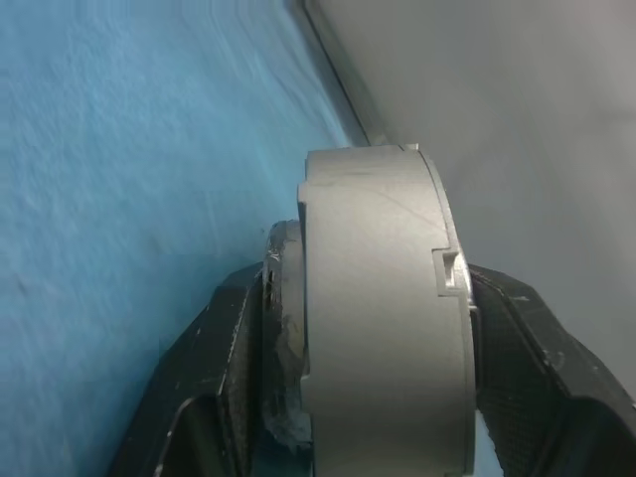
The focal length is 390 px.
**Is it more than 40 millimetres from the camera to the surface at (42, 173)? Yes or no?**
Yes.

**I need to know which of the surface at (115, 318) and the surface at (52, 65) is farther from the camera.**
The surface at (52, 65).

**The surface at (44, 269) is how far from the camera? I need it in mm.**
77 millimetres.

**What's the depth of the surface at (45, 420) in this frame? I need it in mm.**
64 millimetres.

